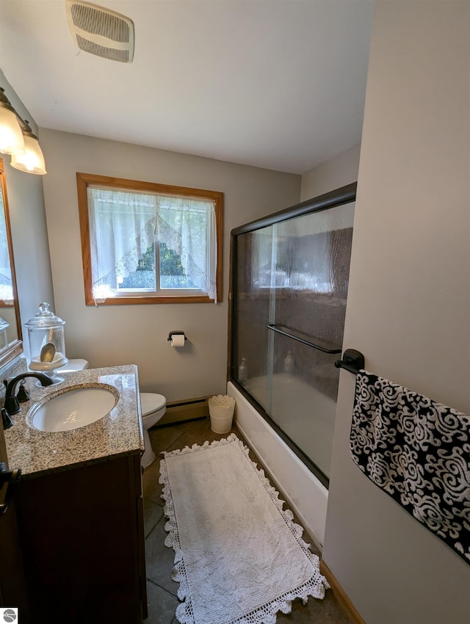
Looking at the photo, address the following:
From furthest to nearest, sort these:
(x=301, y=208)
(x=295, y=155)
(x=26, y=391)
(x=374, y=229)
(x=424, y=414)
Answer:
(x=295, y=155) > (x=301, y=208) > (x=26, y=391) > (x=374, y=229) > (x=424, y=414)

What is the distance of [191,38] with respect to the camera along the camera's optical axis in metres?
1.04

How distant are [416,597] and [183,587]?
0.94 m

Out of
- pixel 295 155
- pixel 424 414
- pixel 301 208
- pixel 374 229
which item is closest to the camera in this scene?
pixel 424 414

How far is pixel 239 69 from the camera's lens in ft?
3.90

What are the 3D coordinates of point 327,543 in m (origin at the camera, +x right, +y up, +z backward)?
(0.43, -1.09, -1.16)

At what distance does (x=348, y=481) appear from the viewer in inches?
40.4

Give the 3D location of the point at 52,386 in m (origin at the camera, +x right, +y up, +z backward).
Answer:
(-0.91, -0.37, -1.23)

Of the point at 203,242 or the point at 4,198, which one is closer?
the point at 4,198

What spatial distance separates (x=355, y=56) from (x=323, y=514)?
2190 millimetres

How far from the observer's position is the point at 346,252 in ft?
3.95

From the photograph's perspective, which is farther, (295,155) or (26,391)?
(295,155)

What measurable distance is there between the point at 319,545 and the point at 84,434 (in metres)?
1.32

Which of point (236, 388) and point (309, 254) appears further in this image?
point (236, 388)

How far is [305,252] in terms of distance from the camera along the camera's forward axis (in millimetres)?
1516

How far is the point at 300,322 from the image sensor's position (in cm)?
158

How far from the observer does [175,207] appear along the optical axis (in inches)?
81.0

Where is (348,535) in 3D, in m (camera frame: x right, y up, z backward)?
(0.47, -0.93, -1.03)

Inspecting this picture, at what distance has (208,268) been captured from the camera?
2.21m

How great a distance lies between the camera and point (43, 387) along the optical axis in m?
1.22

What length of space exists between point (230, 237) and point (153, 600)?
2.32m

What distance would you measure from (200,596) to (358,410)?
111 cm

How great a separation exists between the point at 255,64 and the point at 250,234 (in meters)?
1.06
